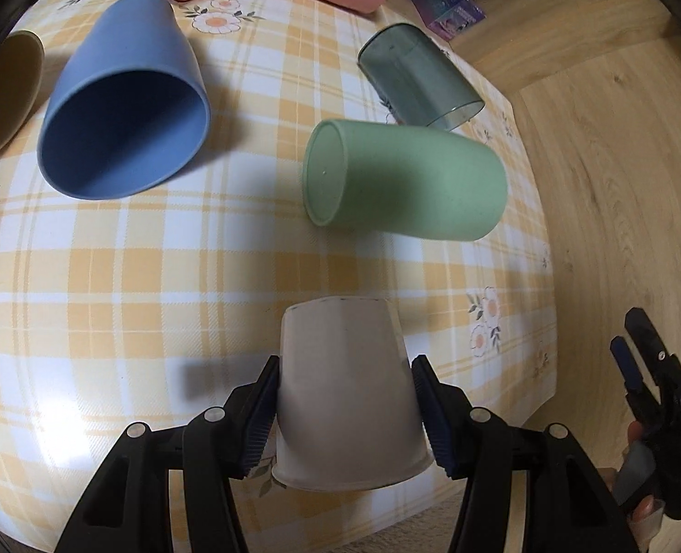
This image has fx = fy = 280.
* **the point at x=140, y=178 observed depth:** 102 millimeters.
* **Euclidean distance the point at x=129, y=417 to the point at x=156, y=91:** 162 millimeters.
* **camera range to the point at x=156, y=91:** 102 millimeters.
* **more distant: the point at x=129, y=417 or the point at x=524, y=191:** The point at x=524, y=191.
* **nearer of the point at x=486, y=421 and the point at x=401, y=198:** The point at x=486, y=421.
